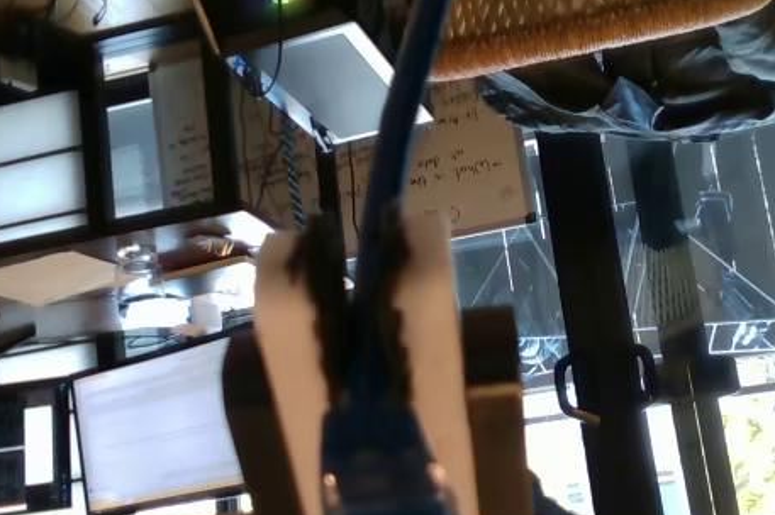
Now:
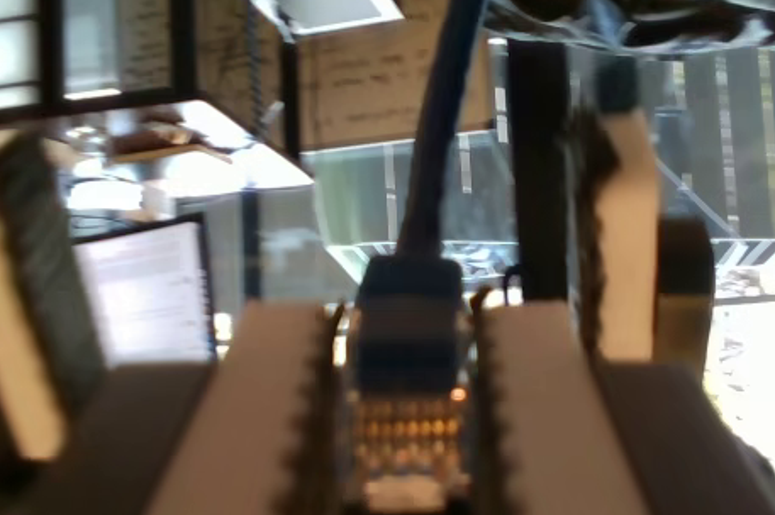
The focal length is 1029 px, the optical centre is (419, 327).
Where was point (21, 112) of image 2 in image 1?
[69, 236]
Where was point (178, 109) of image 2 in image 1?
[223, 221]
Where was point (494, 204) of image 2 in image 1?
[540, 299]
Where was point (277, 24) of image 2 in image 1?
[312, 136]
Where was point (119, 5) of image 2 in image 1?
[160, 133]
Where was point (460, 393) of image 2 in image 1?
moved
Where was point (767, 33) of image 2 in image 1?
out of view
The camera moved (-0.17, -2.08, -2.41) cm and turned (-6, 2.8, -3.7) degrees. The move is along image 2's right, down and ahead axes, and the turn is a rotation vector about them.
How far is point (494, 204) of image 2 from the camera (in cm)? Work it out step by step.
In image 1: (540, 299)
Lens distortion: small
Without the rotation = (540, 299) rotated by (6, -2.8, 3.7) degrees = (495, 197)
Shift in y = 197 - 204 = -7 px, too small to triangulate
Depth by eye ≈ 325.7 cm
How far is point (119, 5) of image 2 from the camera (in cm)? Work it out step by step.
In image 1: (160, 133)
Lens distortion: small
Without the rotation = (160, 133) rotated by (6, -2.8, 3.7) degrees = (115, -4)
Shift in y = -4 - 5 = -9 px, too small to triangulate
Depth by eye ≈ 263.3 cm
